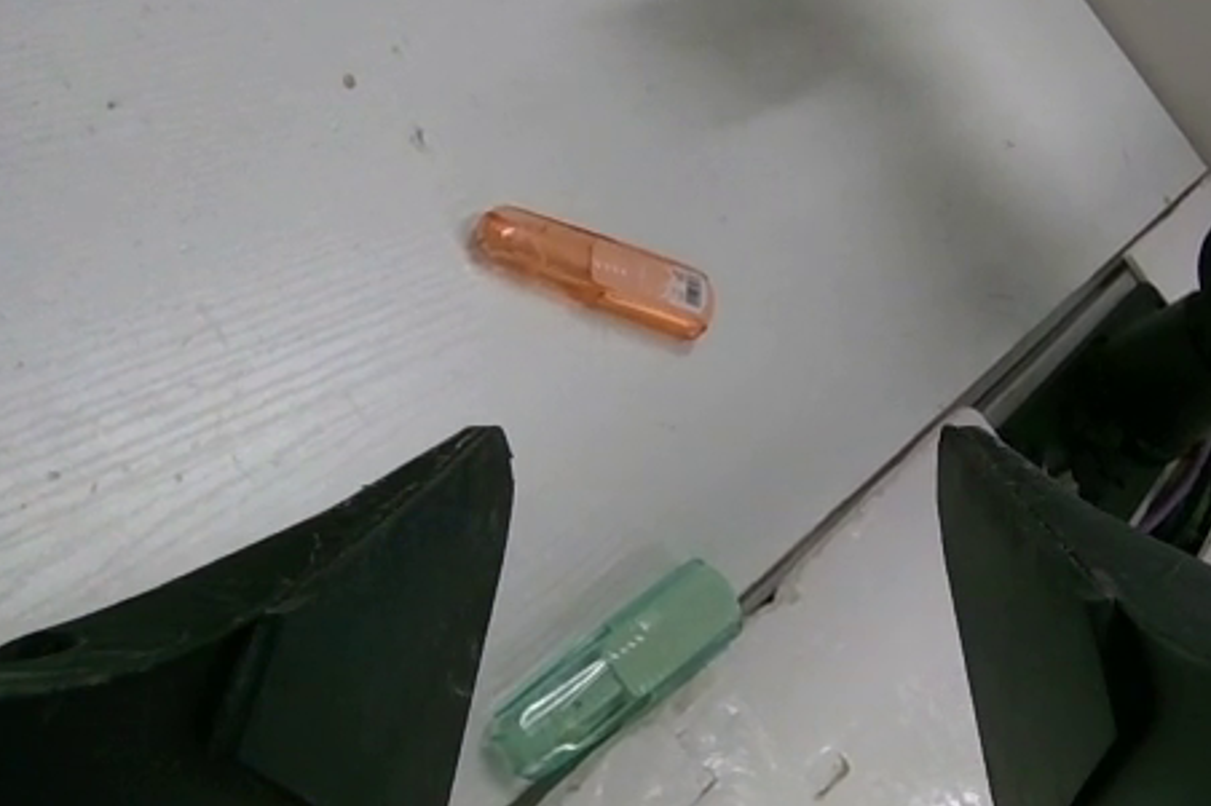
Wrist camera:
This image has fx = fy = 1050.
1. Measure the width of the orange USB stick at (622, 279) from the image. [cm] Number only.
2.4
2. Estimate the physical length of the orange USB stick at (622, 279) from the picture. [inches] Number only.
3.3
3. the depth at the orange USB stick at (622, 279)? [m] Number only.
0.348
